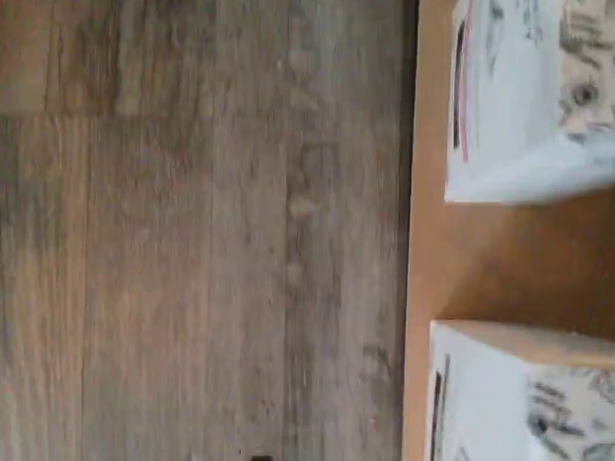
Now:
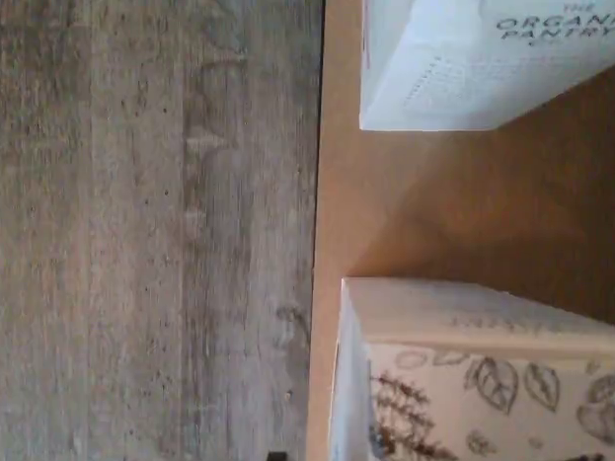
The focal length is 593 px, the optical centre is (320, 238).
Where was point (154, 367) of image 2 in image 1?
[260, 395]
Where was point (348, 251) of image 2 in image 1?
[435, 298]
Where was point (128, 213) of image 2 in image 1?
[241, 266]
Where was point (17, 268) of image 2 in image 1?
[149, 311]
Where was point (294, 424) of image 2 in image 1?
[378, 446]
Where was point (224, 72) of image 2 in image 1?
[320, 152]
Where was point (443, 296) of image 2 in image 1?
[535, 333]
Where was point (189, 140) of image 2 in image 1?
[290, 207]
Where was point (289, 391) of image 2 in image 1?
[374, 417]
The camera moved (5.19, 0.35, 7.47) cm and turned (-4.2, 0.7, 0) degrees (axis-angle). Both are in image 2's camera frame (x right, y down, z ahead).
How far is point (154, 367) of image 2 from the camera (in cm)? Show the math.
In image 1: (260, 395)
Lens distortion: small
With the camera's turn undone = (260, 395) rotated by (4.2, -0.7, 0) degrees = (254, 349)
Disparity in x = 254 − 154 = 100 px
Pixels from centre = 254 − 320 = -66 px
Depth = (focal length × move right − pixels from centre × move ahead) / disparity = (593 × 5.19 − (-66) × 7.47) / 100 = (3077.67 − (-493.02)) / 100 = 3570.69 / 100 = 35.7 cm
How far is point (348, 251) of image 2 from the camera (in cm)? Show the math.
In image 1: (435, 298)
Lens distortion: small
With the camera's turn undone = (435, 298) rotated by (4.2, -0.7, 0) degrees = (427, 254)
Disparity in x = 427 − 348 = 79 px
Pixels from centre = 427 − 320 = 107 px
Depth = (focal length × move right − pixels from centre × move ahead) / disparity = (593 × 5.19 − 107 × 7.47) / 79 = (3077.67 − 799.29) / 79 = 2278.38 / 79 = 28.8 cm
